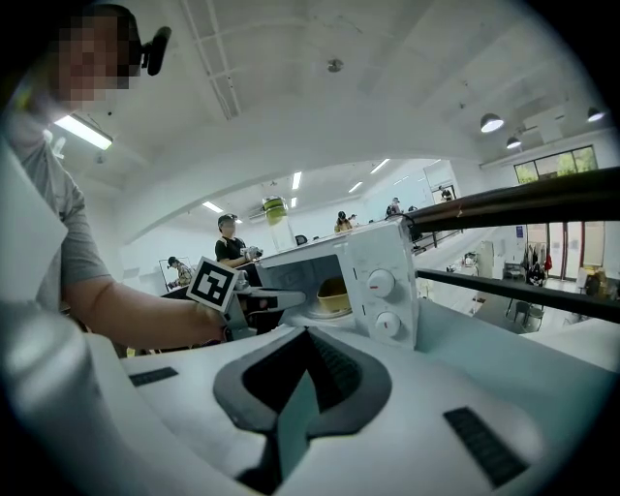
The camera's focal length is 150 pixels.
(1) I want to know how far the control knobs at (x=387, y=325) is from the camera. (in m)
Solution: 0.206
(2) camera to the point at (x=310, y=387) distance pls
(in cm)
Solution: 22.6
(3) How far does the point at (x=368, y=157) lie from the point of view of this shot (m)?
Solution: 2.164
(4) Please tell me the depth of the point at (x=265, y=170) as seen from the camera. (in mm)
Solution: 1932
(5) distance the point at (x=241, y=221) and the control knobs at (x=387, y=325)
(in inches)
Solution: 234.6
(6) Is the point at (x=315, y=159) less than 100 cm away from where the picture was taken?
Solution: no
